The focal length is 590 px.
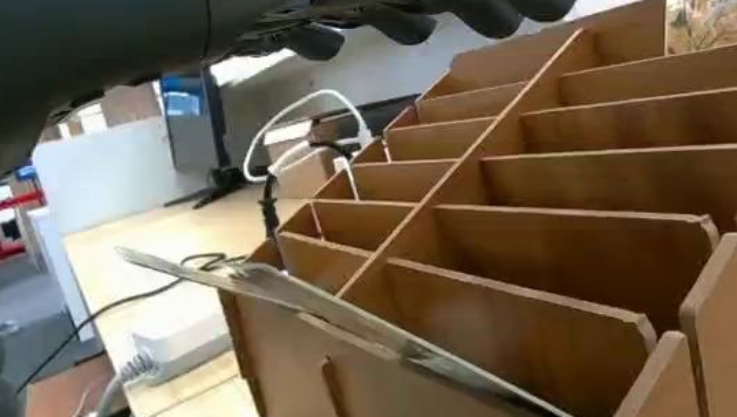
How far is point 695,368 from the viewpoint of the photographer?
0.306ft

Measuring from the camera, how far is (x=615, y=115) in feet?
0.55

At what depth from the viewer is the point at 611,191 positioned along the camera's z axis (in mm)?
153

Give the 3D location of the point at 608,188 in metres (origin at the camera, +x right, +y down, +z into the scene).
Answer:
(0.064, -0.005, 0.153)

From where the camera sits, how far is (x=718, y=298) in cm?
9.4

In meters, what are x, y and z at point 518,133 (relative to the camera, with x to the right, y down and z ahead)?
(0.054, -0.027, 0.207)

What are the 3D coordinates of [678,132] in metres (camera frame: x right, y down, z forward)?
(0.084, -0.021, 0.153)

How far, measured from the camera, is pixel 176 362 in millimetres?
352

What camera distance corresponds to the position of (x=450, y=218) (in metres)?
0.18

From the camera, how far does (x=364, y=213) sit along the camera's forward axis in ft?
0.73

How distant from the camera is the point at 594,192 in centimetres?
15.8

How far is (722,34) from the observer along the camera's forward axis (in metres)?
0.17
